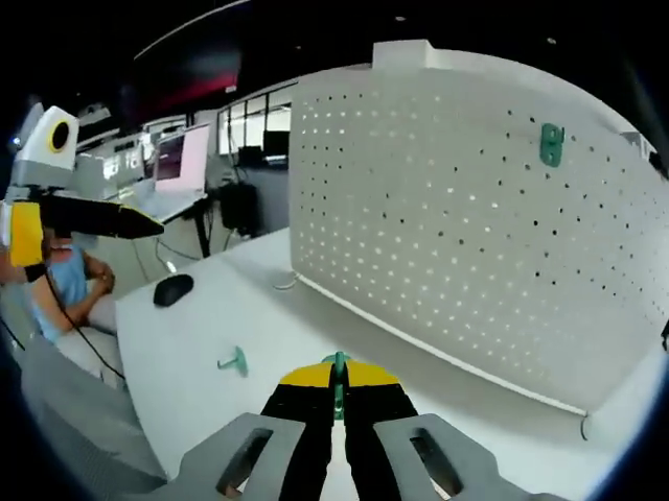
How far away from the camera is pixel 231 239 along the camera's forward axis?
236.5 cm

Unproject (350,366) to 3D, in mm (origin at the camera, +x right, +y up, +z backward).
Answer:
(6, -52, -98)

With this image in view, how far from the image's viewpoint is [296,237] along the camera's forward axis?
41.2 centimetres

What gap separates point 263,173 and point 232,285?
2140 mm

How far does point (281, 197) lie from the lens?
2.20 meters

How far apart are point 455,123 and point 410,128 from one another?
0.05 meters

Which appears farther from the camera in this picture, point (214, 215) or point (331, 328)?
point (214, 215)

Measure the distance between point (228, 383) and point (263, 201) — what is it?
2392 millimetres

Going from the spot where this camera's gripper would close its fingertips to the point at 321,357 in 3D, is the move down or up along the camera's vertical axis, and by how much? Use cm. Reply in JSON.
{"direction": "down", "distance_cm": 8.4}

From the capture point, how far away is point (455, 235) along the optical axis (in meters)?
0.23

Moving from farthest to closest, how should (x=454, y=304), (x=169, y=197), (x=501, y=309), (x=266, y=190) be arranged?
1. (x=266, y=190)
2. (x=169, y=197)
3. (x=454, y=304)
4. (x=501, y=309)

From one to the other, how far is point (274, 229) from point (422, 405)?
7.940ft

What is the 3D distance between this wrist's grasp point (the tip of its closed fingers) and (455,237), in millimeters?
175

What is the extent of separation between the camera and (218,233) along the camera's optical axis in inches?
98.70

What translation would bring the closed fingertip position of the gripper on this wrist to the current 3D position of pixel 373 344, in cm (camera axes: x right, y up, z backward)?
(4.2, -7.5, -18.6)

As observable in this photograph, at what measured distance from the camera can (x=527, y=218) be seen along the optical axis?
16.3cm

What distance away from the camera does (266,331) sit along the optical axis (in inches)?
12.64

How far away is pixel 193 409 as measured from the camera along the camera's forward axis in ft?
0.60

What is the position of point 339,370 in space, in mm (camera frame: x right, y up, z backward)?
(0, -60, -109)

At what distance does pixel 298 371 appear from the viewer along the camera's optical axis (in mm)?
91

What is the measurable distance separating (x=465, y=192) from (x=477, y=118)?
84mm

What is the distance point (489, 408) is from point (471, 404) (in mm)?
32

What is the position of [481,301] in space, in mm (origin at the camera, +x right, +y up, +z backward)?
(175, -52, -227)

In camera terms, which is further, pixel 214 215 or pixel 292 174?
pixel 214 215

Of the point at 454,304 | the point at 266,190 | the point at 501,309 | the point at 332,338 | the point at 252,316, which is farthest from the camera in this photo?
the point at 266,190

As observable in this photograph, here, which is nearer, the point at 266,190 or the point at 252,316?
the point at 252,316

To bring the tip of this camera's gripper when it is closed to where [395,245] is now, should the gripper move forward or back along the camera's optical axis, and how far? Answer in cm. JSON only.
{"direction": "forward", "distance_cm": 15.5}
